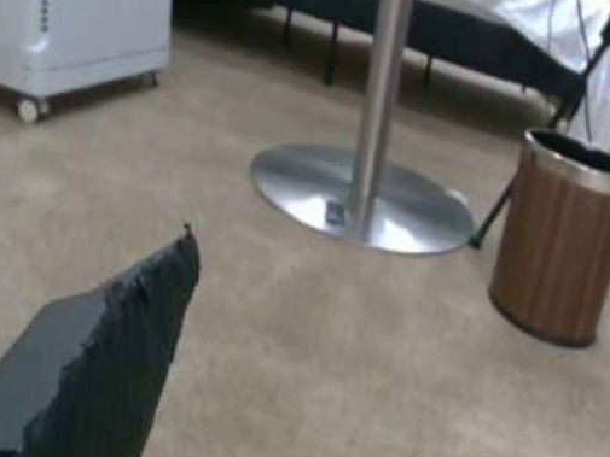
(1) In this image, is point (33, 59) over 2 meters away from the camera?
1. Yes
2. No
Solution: 2
